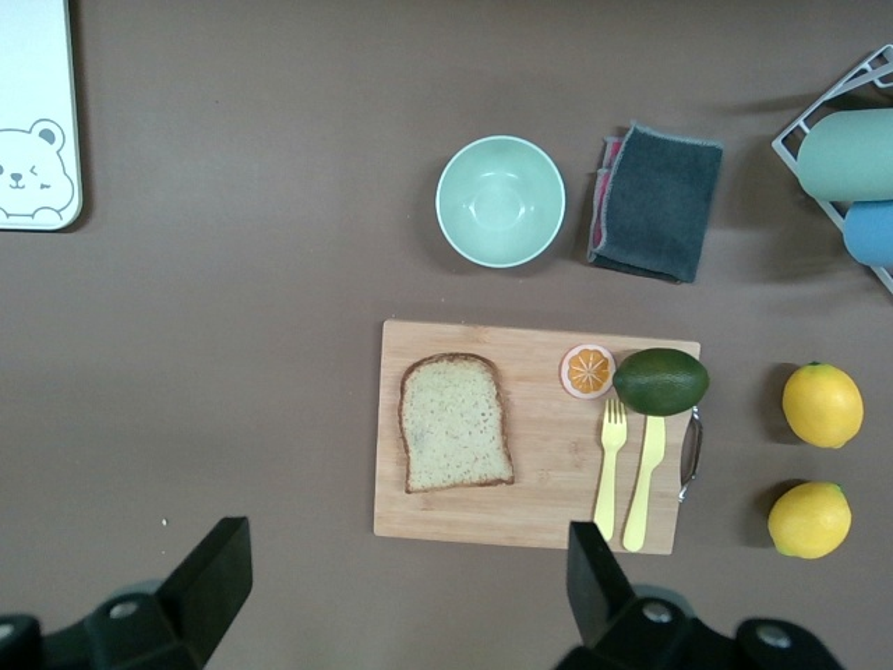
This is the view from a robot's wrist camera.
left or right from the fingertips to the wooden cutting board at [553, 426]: right
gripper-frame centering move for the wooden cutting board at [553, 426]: 0.124 meters to the right, 0.082 meters down
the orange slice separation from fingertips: 0.425 meters
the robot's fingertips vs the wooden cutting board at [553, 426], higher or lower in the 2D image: lower
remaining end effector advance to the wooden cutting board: 0.400 meters
